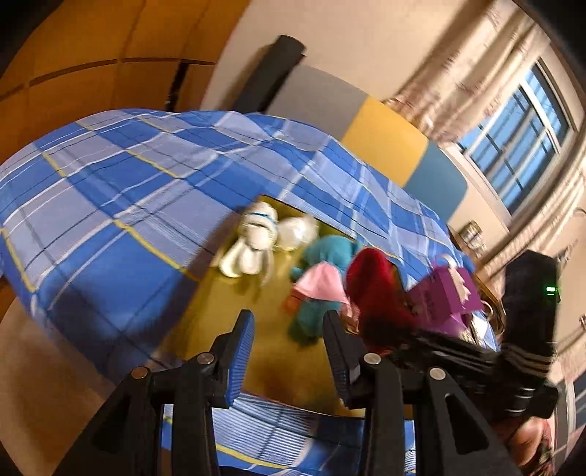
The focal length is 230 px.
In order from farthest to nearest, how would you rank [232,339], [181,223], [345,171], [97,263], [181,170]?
1. [345,171]
2. [181,170]
3. [181,223]
4. [97,263]
5. [232,339]

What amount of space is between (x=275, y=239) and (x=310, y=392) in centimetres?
20.3

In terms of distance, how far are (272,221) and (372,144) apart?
2.851 feet

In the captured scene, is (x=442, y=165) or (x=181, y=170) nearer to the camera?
(x=181, y=170)

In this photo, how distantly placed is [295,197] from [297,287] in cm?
25.1

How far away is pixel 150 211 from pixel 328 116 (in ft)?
3.008

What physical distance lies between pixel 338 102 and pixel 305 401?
43.23 inches

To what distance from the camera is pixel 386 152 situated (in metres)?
0.913

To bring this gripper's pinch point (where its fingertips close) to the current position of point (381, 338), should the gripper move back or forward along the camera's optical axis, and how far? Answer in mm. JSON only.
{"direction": "forward", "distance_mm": 25}

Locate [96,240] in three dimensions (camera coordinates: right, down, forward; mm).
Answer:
(-242, -20, 208)

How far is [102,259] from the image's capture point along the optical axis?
0.199 m

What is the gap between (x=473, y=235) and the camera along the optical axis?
48.84 inches

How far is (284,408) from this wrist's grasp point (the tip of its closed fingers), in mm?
133

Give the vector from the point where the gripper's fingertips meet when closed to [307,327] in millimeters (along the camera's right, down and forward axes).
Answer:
(23, 47, 118)

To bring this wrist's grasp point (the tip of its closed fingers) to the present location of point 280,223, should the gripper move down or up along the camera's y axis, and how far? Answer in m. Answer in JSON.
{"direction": "up", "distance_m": 0.080}

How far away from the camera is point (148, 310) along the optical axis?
196mm

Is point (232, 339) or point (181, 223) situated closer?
point (232, 339)

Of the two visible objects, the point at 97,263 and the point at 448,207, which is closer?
the point at 97,263

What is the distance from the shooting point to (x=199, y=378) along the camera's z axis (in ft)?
0.212

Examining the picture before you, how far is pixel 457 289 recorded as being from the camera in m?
0.248

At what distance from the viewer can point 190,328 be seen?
0.208 m

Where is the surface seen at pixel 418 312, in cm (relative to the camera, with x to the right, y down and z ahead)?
(19.3, 8.4, 28.7)

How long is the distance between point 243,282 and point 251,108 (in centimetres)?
105.4

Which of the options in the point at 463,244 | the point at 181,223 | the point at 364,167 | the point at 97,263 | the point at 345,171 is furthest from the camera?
the point at 463,244

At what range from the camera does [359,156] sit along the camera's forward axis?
939mm

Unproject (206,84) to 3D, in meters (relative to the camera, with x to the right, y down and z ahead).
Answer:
(-0.499, -1.043, 1.014)

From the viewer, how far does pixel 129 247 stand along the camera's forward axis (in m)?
0.229
